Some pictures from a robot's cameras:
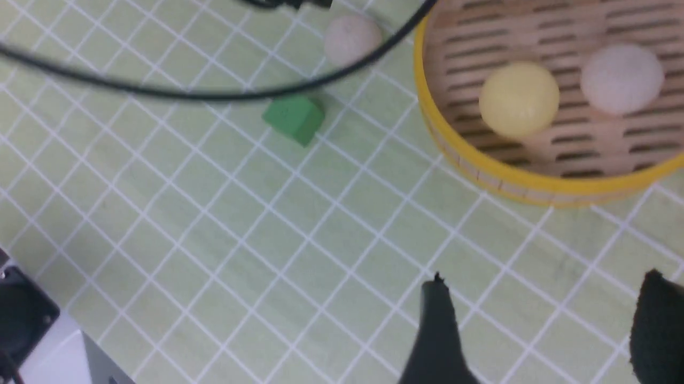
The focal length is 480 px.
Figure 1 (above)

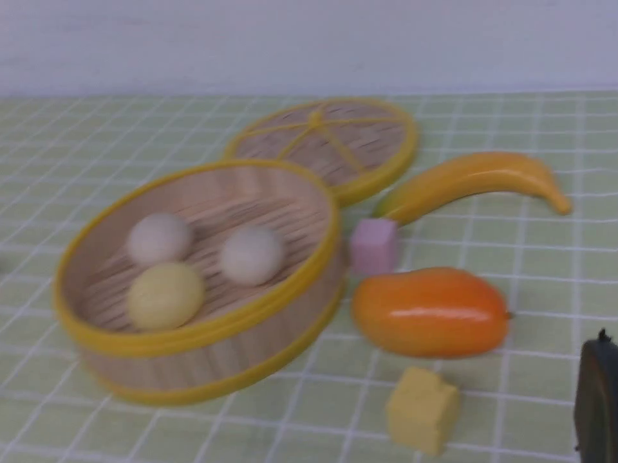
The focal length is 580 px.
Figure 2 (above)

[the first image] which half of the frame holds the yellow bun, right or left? Right
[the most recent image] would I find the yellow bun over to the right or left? Left
